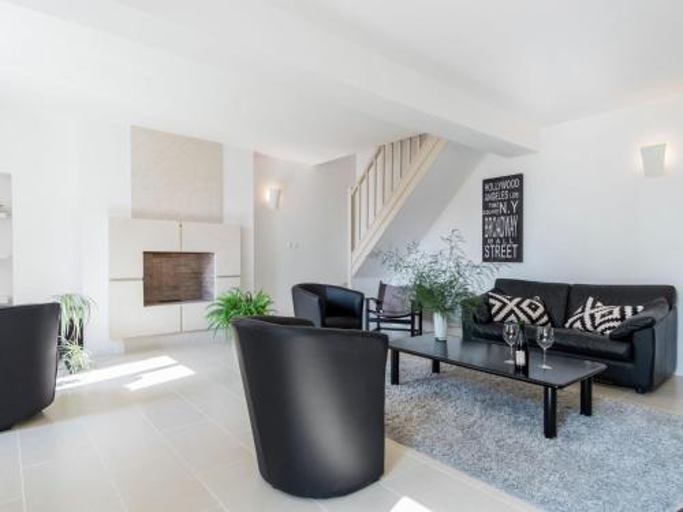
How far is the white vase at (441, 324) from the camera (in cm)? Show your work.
Edges: (440, 312), (440, 341)
Physical size ≈ 24.8 cm
Apparent size = 341 - 312 = 29 px
Focal length ≈ 420 px
Depth = focal length · physical size / apparent size = 420 · 24.8 / 29 = 359.2 cm
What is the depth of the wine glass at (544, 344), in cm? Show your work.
Edges: (545, 325), (545, 369)
Physical size ≈ 30.1 cm
Apparent size = 369 - 325 = 44 px
Depth = focal length · physical size / apparent size = 420 · 30.1 / 44 = 287.3 cm
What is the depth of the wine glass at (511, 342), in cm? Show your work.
Edges: (511, 320), (511, 364)
Physical size ≈ 31.0 cm
Apparent size = 364 - 320 = 44 px
Depth = focal length · physical size / apparent size = 420 · 31.0 / 44 = 295.9 cm
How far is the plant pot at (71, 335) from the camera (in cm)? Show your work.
Edges: (58, 333), (84, 333)
Physical size ≈ 25.4 cm
Apparent size = 84 - 58 = 26 px
Depth = focal length · physical size / apparent size = 420 · 25.4 / 26 = 410.3 cm
